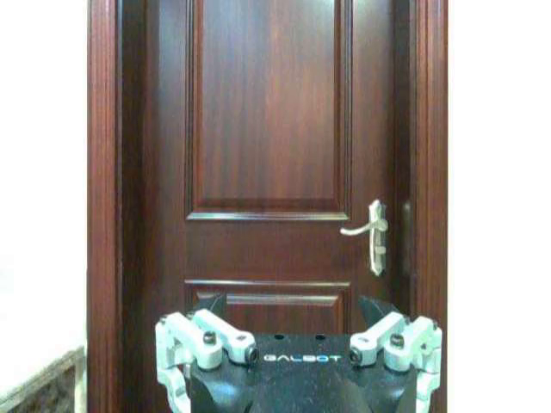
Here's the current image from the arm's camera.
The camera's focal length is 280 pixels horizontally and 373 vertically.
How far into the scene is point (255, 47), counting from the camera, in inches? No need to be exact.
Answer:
30 inches
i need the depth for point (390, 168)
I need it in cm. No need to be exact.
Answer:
75 centimeters
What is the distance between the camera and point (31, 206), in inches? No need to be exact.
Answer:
27 inches
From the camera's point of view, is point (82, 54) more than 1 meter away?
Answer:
No
